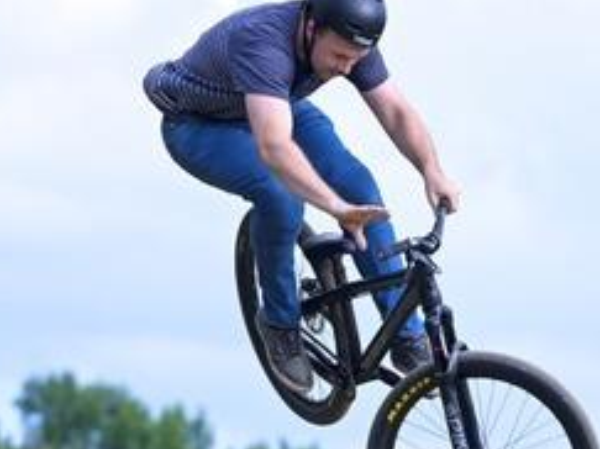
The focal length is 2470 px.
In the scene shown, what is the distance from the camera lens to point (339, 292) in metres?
11.5

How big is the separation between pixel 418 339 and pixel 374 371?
0.29 m

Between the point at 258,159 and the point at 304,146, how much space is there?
1.16 feet

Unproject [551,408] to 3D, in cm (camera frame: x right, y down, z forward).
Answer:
(108, 79, 1062)

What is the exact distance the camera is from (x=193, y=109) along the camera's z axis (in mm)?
11521

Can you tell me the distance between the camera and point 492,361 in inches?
428

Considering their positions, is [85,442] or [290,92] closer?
[290,92]

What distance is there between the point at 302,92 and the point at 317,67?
22 centimetres

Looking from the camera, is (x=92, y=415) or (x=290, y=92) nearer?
(x=290, y=92)

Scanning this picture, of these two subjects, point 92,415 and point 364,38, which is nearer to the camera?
point 364,38

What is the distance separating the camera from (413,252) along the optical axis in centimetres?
1099

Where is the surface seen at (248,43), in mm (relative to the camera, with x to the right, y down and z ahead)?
(-231, -806, 11013)

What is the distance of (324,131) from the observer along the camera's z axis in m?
11.6

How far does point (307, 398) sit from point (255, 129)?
61.5 inches

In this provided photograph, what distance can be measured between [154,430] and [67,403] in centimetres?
258

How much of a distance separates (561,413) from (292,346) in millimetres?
1645

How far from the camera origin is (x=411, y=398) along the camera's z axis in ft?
36.8

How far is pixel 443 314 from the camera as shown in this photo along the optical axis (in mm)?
10994

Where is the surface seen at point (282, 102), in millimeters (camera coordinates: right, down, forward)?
(-76, -534, 10830)

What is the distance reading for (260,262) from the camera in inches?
454

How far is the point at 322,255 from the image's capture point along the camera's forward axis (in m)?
11.7
